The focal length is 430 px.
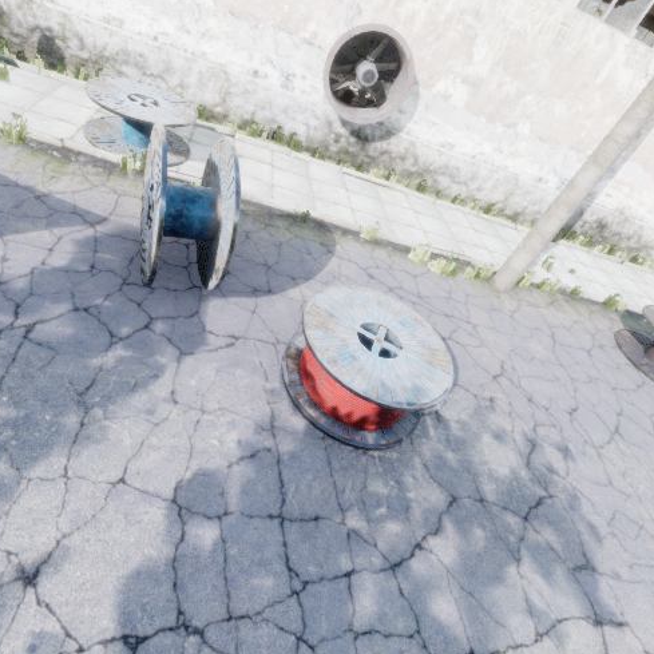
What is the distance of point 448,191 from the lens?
13092 mm

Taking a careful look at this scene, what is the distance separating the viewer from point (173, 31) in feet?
30.8

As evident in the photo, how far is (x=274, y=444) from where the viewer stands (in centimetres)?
494

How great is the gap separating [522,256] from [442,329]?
3.10 m

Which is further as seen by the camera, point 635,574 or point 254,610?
point 635,574

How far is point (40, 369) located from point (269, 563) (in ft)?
9.99

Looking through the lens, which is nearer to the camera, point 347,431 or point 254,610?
point 254,610

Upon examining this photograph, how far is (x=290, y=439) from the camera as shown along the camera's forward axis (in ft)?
16.6

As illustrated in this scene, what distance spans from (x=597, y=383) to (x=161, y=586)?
8.31 metres

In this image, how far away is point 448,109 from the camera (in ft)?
37.1

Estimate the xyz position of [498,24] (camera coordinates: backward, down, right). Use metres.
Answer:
(-10.01, -7.39, 4.16)

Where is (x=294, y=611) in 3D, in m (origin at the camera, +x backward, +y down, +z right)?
(-3.90, 2.44, -0.29)

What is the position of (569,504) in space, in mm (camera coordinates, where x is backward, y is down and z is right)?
(-6024, 2343, 3220)

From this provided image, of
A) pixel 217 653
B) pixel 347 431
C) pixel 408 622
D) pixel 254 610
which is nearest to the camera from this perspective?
pixel 217 653

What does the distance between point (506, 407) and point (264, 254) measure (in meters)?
4.71

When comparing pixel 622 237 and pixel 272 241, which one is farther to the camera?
pixel 622 237

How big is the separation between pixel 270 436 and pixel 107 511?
1.76 meters

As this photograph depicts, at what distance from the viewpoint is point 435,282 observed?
905 centimetres

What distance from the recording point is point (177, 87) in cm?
1025

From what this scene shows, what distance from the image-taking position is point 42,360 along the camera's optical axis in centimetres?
455

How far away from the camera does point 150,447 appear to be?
4369 millimetres

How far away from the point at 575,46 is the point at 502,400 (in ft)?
31.7

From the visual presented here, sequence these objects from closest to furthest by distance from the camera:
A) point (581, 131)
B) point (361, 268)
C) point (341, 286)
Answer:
point (341, 286) < point (361, 268) < point (581, 131)
